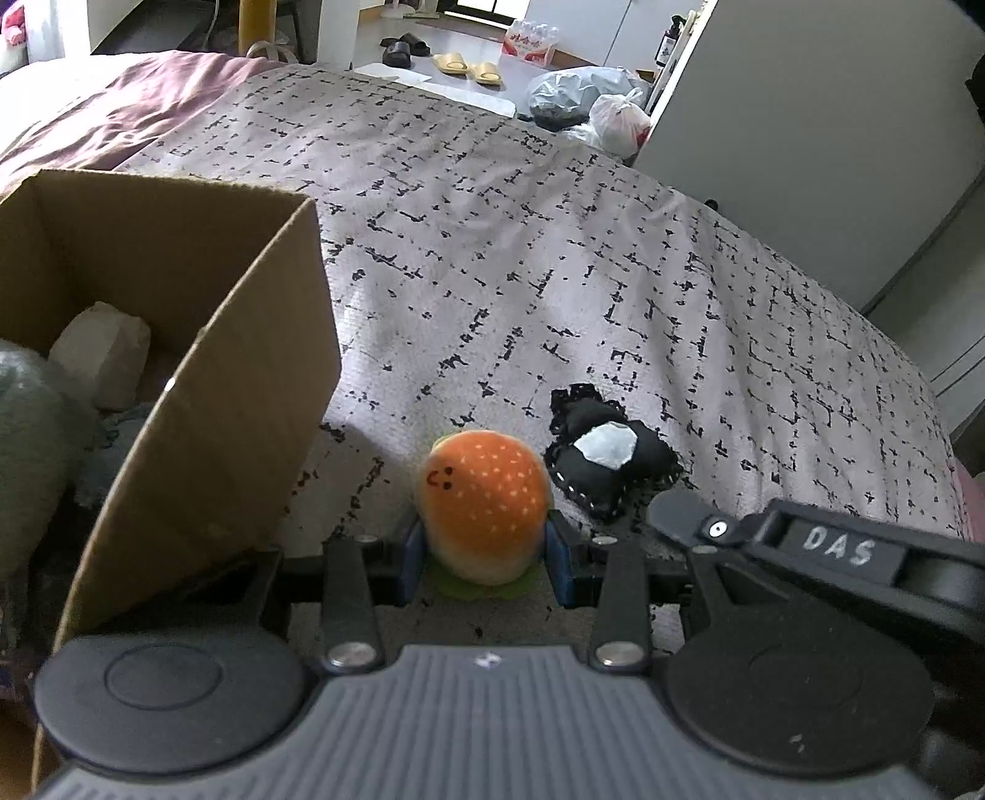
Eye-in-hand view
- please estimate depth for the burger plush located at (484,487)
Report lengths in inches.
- Close to 5.0 inches.
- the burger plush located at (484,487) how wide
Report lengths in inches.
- I'd put it at 1.5 inches.
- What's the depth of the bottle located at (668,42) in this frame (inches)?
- Close to 38.8 inches.
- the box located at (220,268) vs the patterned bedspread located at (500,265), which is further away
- I think the patterned bedspread.
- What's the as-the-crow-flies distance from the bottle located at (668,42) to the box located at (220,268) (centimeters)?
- Around 153.8 centimeters, point to point.
